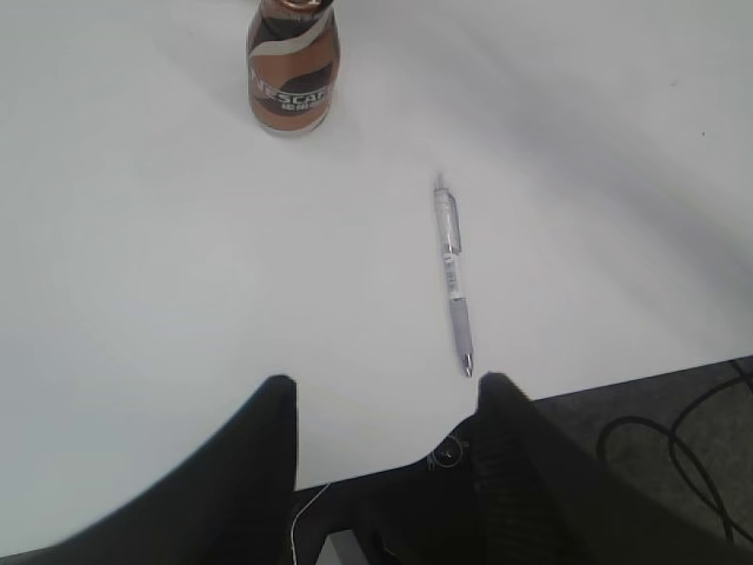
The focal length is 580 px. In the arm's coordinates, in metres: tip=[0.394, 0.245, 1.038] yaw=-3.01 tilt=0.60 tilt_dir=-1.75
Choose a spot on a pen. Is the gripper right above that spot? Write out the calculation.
Pen: pixel (445, 205)
Where the gripper would land: (297, 390)
Gap right in the picture ≈ 0.101 m
Gap up in the picture ≈ 0.134 m
Picture right, in the arm's axes = (cos(yaw), sin(yaw)) = (cos(-3.01), sin(-3.01)) = (-0.991, -0.131)
Picture up, in the arm's axes = (-sin(yaw), cos(yaw)) = (0.131, -0.991)
Move = gap right × picture right + gap up × picture up = 0.101 × (-0.991, -0.131) + 0.134 × (0.131, -0.991) = (-0.083, -0.146) m
New position = tip + move = (0.394, 0.245) + (-0.083, -0.146) = (0.311, 0.099) m
Length of the move = √((-0.083)² + (-0.146)²) = 0.168 m
Lined up (within 0.02 m)? 0.168 ≥ 0.02, so no
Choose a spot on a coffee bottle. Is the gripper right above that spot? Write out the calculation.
Coffee bottle: pixel (294, 44)
Where the gripper would land: (297, 390)
Gap right in the picture ≈ -0.017 m
Gap up in the picture ≈ 0.188 m
Picture right, in the arm's axes = (cos(yaw), sin(yaw)) = (cos(-3.01), sin(-3.01)) = (-0.991, -0.131)
Picture up, in the arm's axes = (-sin(yaw), cos(yaw)) = (0.131, -0.991)
Move = gap right × picture right + gap up × picture up = -0.017 × (-0.991, -0.131) + 0.188 × (0.131, -0.991) = (0.041, -0.184) m
New position = tip + move = (0.394, 0.245) + (0.041, -0.184) = (0.435, 0.061) m
Length of the move = √(0.041² + (-0.184)²) = 0.189 m
Lined up (within 0.02 m)? 0.189 ≥ 0.02, so no
